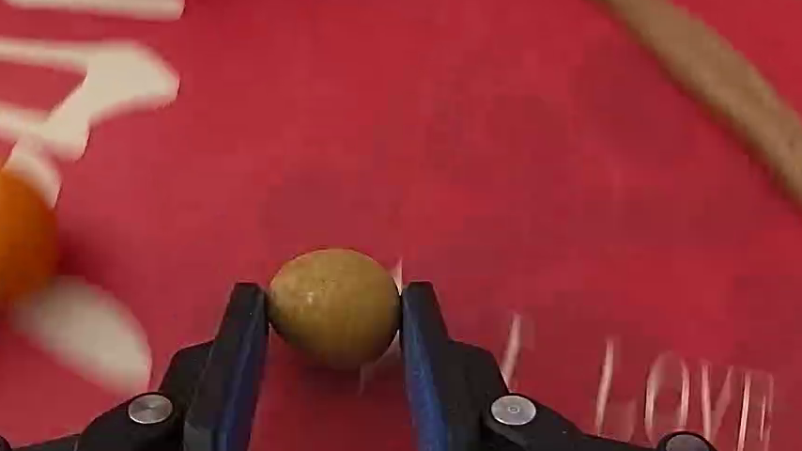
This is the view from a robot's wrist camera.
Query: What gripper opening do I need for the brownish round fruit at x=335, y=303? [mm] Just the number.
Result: 28
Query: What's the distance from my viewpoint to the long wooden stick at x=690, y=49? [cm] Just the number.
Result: 17.4
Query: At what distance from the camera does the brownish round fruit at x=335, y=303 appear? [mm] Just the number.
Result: 111
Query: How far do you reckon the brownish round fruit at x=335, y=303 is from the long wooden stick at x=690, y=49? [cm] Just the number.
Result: 15.5
